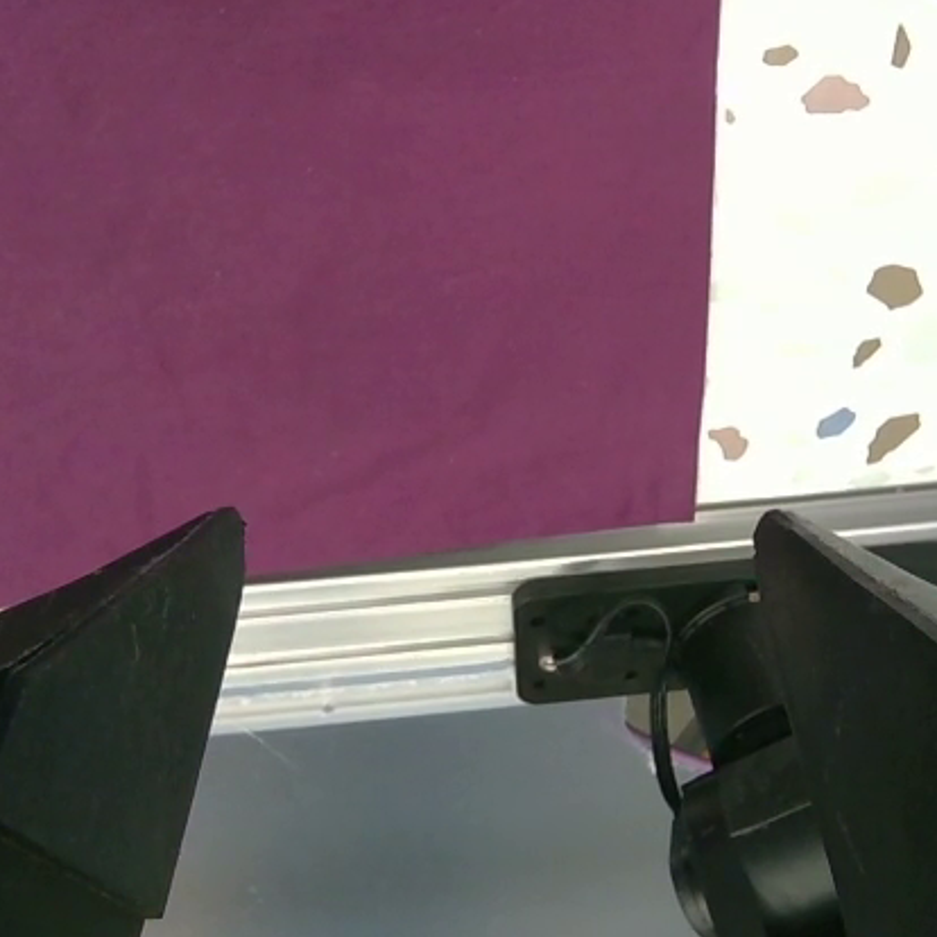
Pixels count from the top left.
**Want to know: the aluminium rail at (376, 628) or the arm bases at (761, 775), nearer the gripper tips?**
arm bases

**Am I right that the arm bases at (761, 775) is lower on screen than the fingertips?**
yes

